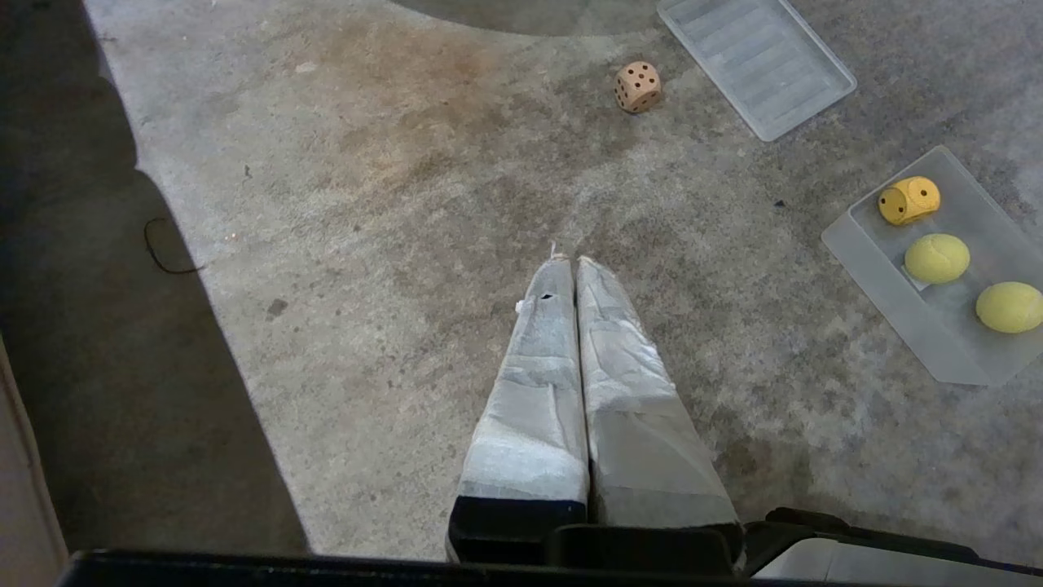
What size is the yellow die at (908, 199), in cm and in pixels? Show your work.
Physical span ≈ 5.6 cm
Endpoints: (901, 180), (916, 219)
Span in the image = √((916 - 901)² + (219 - 180)²) = 42 px
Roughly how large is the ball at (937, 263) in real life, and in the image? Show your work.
Physical span ≈ 6.4 cm
Endpoints: (937, 233), (937, 283)
Span in the image = 283 - 233 = 50 px
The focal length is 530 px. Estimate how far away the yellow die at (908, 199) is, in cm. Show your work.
Depth = focal length × physical span / span in the image = 530 × 5.6 / 42 = 70.7 cm
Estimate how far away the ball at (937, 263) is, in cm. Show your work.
Depth = focal length × physical span / span in the image = 530 × 6.4 / 50 = 67.8 cm
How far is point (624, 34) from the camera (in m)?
0.789
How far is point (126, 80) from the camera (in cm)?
71.5
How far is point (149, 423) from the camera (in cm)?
61.1
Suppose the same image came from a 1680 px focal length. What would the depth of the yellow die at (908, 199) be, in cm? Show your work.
Depth = focal length × physical span / span in the image = 1680 × 5.6 / 42 = 224.0 cm
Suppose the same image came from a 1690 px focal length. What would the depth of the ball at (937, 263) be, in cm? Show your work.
Depth = focal length × physical span / span in the image = 1690 × 6.4 / 50 = 216.3 cm
